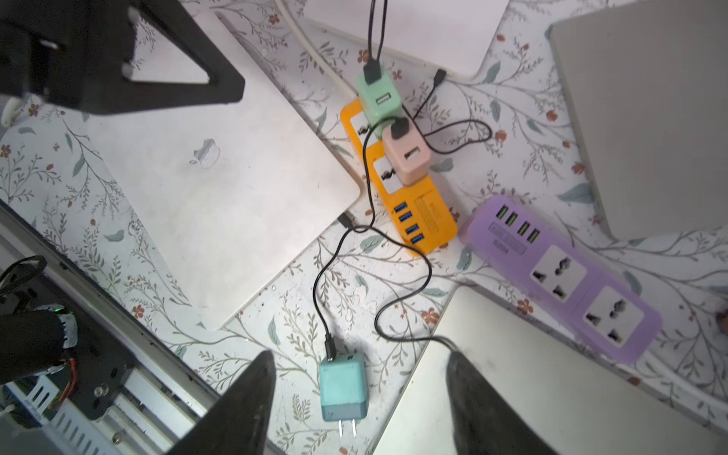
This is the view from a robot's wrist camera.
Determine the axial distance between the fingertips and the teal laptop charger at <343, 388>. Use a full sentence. The fingertips would draw level with the teal laptop charger at <343, 388> after a forward move of 82 mm.
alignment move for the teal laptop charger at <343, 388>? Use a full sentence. The lateral and vertical move bringing the gripper in line with the teal laptop charger at <343, 388> is 17 mm left and 142 mm down.
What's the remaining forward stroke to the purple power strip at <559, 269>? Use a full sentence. Only counting the approach direction, the purple power strip at <559, 269> is forward of the fingertip plane by 117 mm.
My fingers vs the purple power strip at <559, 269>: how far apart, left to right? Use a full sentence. The lateral move that lines the hand up with the purple power strip at <559, 269> is 168 mm right.
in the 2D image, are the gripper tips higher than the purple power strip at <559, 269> No.
